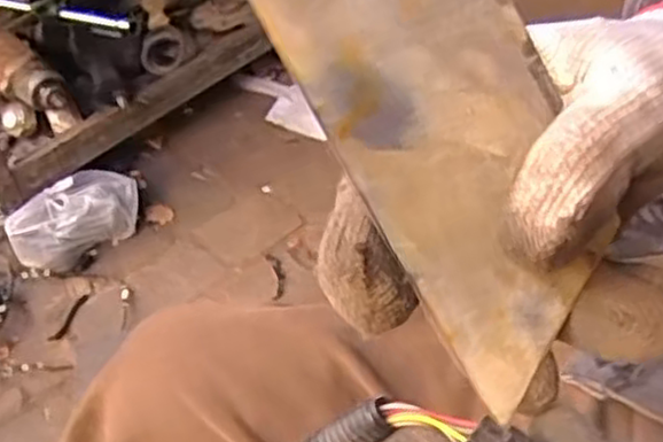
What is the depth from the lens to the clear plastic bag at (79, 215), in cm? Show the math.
Opposite edges: (14, 254), (137, 184)
Actual size parallel to the image plane ≈ 20.6 cm
Size in pixels = √((137 − 14)² + (254 − 184)²) = 142 px
Focal length ≈ 800 px
Distance = focal length × actual size / size in pixels = 800 × 20.6 / 142 = 116.1 cm
